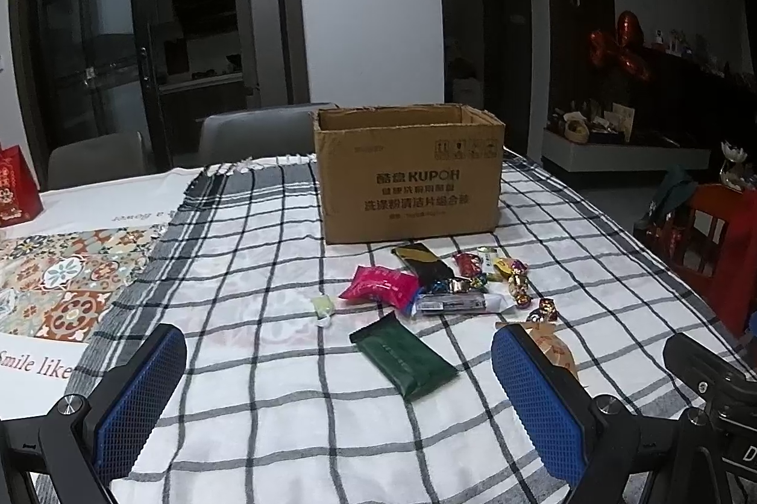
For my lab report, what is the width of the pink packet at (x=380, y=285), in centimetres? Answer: Roughly 3.8 centimetres.
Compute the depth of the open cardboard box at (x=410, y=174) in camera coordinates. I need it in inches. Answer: Looks like 17.2 inches.
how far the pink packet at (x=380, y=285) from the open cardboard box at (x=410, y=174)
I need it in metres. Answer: About 0.150 metres.
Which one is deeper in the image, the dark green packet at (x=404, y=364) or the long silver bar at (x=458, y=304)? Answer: It would be the long silver bar.
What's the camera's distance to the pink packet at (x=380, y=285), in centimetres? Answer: Around 35.8 centimetres.
